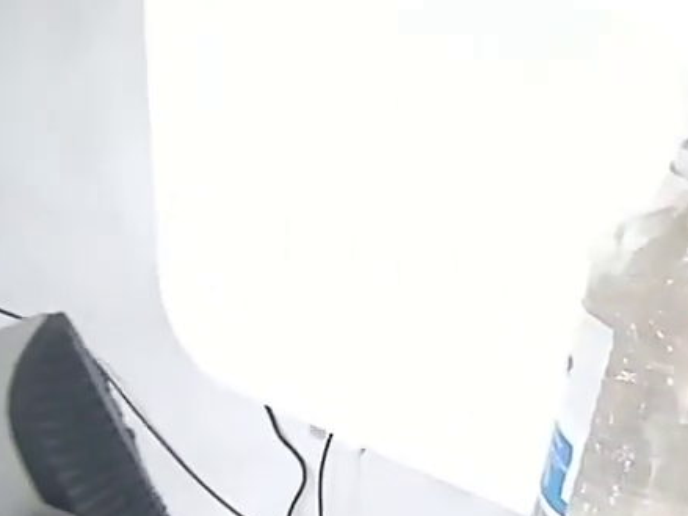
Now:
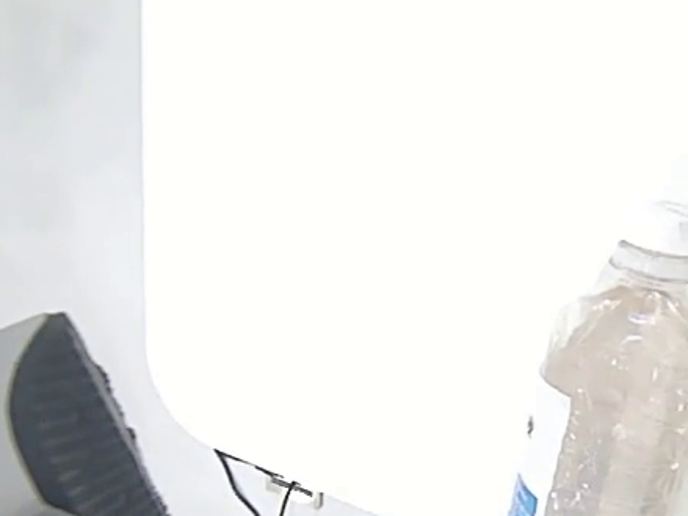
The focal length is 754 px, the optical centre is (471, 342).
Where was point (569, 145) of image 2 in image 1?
[627, 31]
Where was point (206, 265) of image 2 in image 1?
[216, 188]
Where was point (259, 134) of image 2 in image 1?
[268, 34]
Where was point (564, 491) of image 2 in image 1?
[606, 440]
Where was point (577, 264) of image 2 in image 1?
[634, 177]
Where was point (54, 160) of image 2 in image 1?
[91, 98]
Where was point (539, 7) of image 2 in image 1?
out of view
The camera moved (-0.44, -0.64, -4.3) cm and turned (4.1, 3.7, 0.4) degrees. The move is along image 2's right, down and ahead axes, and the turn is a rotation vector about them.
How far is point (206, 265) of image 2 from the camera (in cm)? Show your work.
Same point in image 1: (216, 188)
Lens distortion: small
With the camera's turn undone = (216, 188) rotated by (-4.1, -3.7, -0.4) degrees = (163, 242)
Disparity in x = 163 - 206 = -43 px
Pixels from centre = 163 - 471 = -308 px
Depth = (focal length × move right - pixels from centre × move ahead) / disparity = (754 × (-0.44) - (-308) × (-4.3)) / (-43) = (-331.76 - 1324.4) / (-43) = -1656.16 / (-43) = 38.5 cm
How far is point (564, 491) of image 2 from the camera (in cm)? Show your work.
Same point in image 1: (606, 440)
Lens distortion: small
With the camera's turn undone = (606, 440) rotated by (-4.1, -3.7, -0.4) degrees = (558, 494)
Disparity in x = 558 - 564 = -6 px, too small to triangulate
Estimated depth ≈ 27.7 cm
